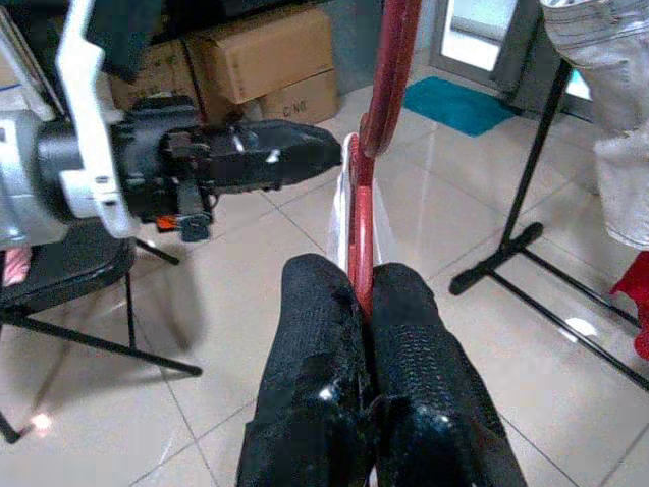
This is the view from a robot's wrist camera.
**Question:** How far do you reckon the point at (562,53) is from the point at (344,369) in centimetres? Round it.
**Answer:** 79 centimeters or so.

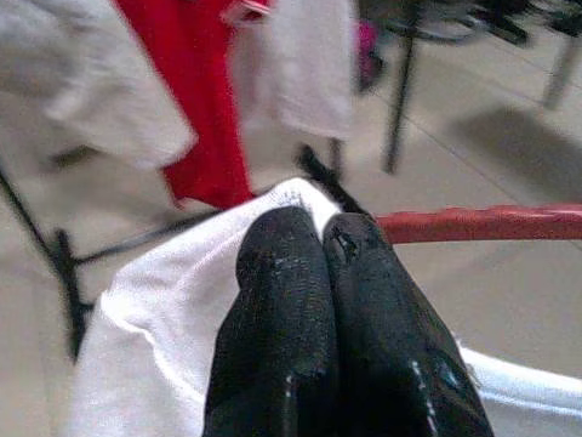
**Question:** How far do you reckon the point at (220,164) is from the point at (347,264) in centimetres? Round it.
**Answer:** 83 centimeters or so.

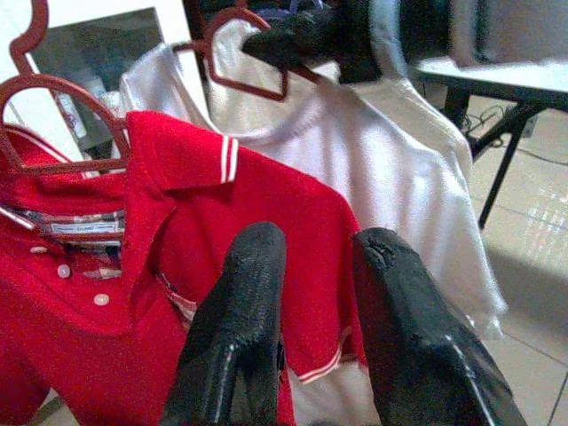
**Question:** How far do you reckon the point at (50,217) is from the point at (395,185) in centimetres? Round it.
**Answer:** 26 centimeters or so.

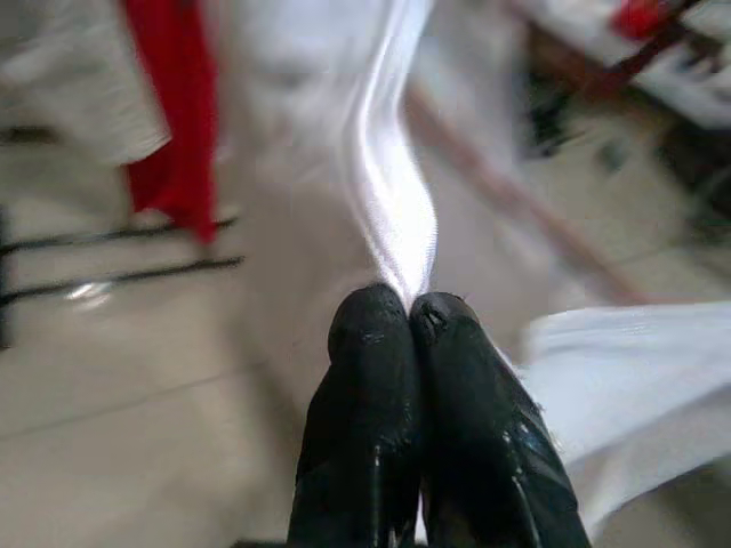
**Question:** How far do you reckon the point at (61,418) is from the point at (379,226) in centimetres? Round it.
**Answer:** 92 centimeters or so.

